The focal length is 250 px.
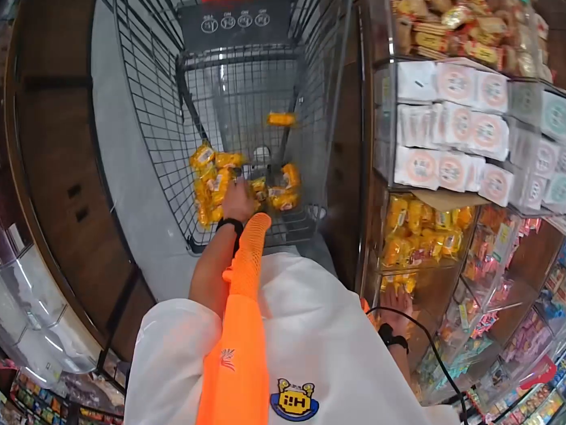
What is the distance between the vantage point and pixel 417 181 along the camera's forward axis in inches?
19.28

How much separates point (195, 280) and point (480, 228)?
73.0cm

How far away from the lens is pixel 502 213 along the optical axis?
440mm

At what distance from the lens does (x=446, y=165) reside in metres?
0.456

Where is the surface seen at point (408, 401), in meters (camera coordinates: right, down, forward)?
(0.151, 0.240, 0.215)

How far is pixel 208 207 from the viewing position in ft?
2.400

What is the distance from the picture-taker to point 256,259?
0.408 meters

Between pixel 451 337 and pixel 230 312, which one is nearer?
pixel 230 312

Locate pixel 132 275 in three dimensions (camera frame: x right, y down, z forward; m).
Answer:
(-0.881, 0.348, 1.217)

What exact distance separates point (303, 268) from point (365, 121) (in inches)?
17.55

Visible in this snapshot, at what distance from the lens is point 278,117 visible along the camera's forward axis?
730 millimetres

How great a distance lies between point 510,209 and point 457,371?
0.818 meters

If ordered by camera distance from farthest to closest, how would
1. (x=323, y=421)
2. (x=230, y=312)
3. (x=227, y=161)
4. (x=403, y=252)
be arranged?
(x=227, y=161)
(x=403, y=252)
(x=230, y=312)
(x=323, y=421)

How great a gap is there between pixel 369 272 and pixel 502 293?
52.5cm

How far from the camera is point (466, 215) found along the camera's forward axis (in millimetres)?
538

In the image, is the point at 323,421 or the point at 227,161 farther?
the point at 227,161

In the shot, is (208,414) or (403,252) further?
(403,252)

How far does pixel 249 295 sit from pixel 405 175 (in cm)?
41.2

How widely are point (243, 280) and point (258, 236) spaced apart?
6.61 inches

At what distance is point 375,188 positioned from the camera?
2.297 feet

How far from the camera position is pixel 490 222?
488mm

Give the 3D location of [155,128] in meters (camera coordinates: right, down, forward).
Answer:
(-0.299, -0.195, 0.498)

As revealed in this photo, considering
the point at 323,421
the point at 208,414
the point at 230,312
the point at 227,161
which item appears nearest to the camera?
the point at 208,414
